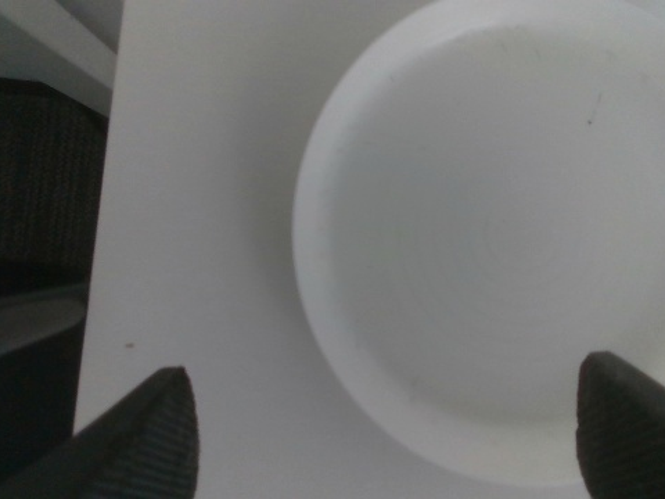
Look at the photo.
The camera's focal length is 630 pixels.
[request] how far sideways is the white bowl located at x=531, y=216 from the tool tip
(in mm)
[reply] 64 mm right
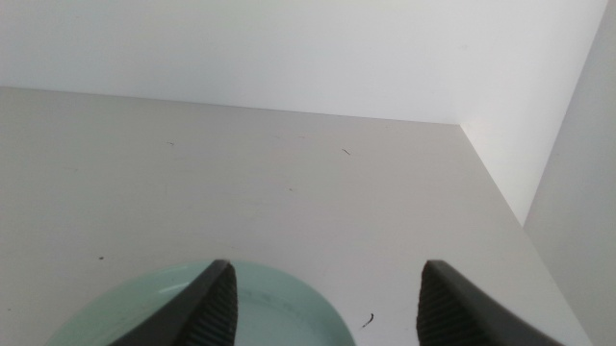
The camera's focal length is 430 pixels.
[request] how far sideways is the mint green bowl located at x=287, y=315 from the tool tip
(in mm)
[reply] 22 mm left
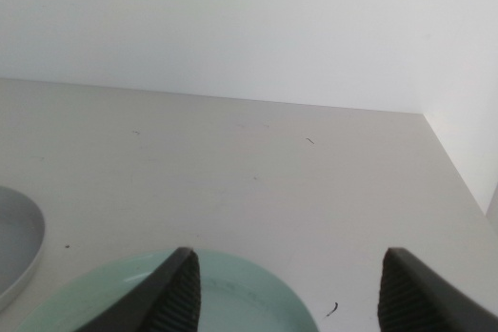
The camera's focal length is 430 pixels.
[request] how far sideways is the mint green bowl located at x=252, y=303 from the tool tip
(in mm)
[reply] 20 mm left
